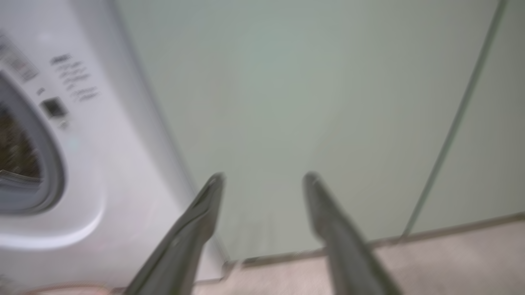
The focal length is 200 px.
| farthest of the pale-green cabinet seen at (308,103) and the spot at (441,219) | spot at (441,219) |
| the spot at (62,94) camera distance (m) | 0.216 |
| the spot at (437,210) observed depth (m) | 0.425 |
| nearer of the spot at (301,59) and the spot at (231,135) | spot at (301,59) |
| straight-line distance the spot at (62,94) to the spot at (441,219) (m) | 0.703 |
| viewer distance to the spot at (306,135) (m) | 0.292 |
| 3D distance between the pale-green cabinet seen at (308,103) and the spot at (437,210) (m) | 0.400 |
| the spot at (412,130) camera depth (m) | 0.303 |
